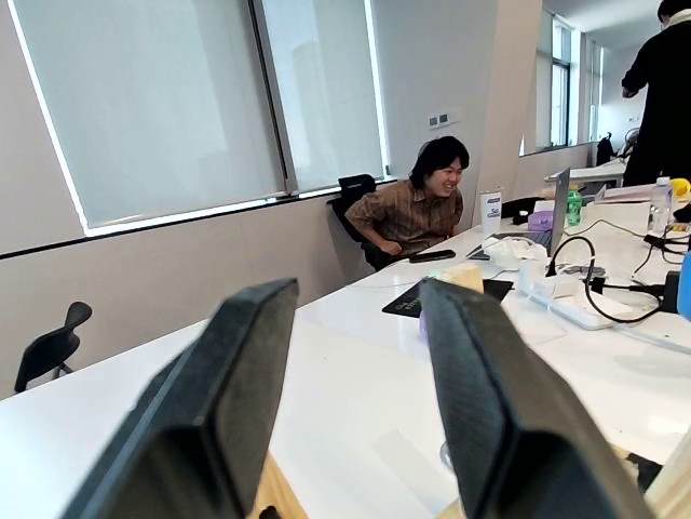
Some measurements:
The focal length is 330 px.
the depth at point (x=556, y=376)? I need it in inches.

Roughly 2.4 inches.

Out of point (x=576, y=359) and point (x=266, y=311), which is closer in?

Point (x=266, y=311).

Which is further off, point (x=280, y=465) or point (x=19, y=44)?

Point (x=19, y=44).

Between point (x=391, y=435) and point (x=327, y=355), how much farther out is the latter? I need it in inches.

Roughly 6.5 inches.

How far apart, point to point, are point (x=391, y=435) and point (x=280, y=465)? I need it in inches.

Roughly 4.7 inches.

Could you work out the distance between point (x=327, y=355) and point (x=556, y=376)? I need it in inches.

Roughly 18.5 inches.

